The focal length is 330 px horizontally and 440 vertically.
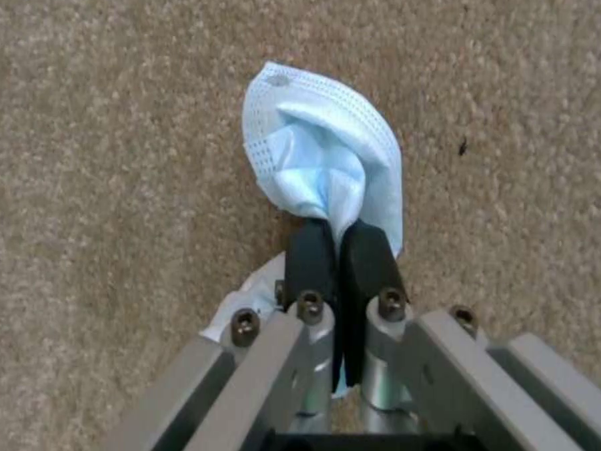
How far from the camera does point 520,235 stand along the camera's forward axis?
119 millimetres

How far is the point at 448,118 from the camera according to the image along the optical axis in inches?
4.83

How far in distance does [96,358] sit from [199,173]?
77 millimetres

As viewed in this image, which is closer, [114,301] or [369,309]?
[369,309]

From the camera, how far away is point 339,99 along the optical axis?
0.118m

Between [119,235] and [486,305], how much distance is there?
151mm

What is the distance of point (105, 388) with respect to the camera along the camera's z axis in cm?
14.2

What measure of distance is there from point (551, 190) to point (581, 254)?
0.066 feet

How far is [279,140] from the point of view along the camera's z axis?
12.2cm

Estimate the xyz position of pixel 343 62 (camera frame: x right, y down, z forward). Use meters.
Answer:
(0.017, -0.049, 0.128)

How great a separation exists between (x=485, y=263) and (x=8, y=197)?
208 millimetres

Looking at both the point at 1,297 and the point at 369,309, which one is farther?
the point at 1,297

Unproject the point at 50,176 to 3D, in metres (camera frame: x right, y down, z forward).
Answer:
(-0.114, -0.017, 0.146)

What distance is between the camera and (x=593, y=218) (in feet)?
0.381

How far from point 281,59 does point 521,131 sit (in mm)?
94

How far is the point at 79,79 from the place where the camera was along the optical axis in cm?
14.4

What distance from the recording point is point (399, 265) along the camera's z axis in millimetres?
126

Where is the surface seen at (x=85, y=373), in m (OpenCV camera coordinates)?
(-0.095, 0.049, 0.143)

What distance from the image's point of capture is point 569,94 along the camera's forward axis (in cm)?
11.7

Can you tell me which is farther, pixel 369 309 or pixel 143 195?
pixel 143 195

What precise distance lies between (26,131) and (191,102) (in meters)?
0.081
